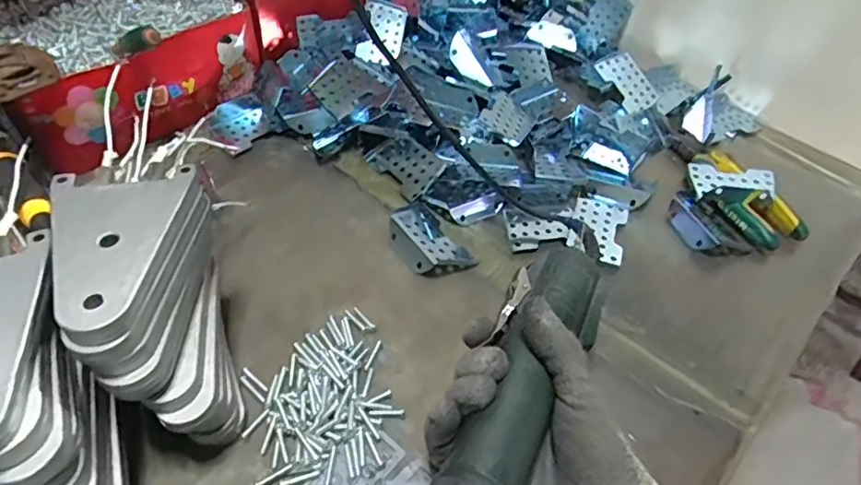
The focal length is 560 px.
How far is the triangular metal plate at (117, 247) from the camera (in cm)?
26.5
